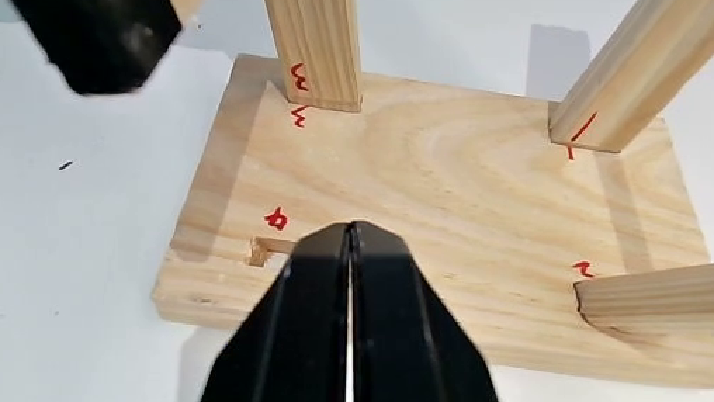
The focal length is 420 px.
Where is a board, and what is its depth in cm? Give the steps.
Pixel: (464, 196)
Edges: (191, 185), (709, 259)
Apparent size = √((709 − 191)² + (259 − 185)²) = 523 px
True size ≈ 23.1 cm
Distance = focal length × true size ÷ apparent size = 420 × 23.1 ÷ 523 = 18.6 cm
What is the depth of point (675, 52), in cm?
16.8
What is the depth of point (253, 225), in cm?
17.9
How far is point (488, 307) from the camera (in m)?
0.17
